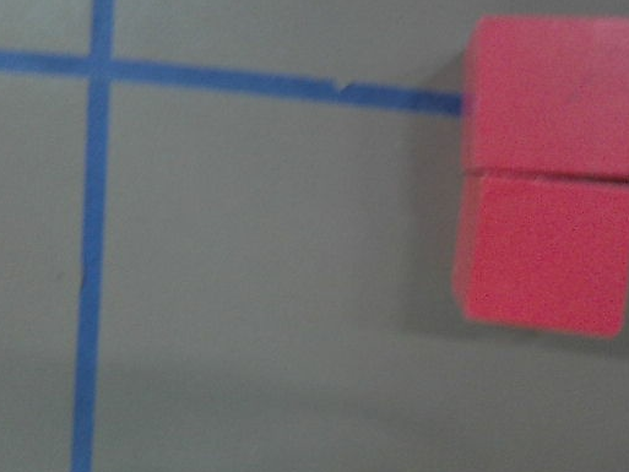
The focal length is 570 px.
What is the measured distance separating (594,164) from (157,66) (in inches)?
6.97

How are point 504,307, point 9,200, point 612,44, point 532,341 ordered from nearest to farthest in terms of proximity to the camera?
point 612,44 < point 504,307 < point 532,341 < point 9,200

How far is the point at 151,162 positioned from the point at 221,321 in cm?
7.6

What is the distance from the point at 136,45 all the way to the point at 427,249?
151mm

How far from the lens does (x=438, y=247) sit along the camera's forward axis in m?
0.235

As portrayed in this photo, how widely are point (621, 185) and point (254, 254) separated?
0.476 feet

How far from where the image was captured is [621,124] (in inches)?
7.05

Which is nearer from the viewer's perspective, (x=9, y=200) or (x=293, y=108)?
(x=293, y=108)

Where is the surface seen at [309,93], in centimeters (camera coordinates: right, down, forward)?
(-0.2, -5.9, 23.6)

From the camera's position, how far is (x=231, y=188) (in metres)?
0.246

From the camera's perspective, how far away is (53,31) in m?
0.249

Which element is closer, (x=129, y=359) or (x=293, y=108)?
(x=293, y=108)

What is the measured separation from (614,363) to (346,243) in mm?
122

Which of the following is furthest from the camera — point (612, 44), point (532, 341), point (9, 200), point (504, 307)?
point (9, 200)

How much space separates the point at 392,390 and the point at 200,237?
0.107 m

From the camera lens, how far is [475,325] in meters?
0.238

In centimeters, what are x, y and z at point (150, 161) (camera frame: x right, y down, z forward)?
(-7.1, -3.3, 25.0)

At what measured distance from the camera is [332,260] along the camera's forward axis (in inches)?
9.56

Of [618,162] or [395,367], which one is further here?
[395,367]

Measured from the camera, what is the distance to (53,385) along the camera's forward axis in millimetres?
269

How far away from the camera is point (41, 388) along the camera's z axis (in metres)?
0.270

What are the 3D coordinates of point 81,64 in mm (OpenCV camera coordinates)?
(-101, -74, 249)

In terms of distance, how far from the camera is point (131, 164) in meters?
0.251
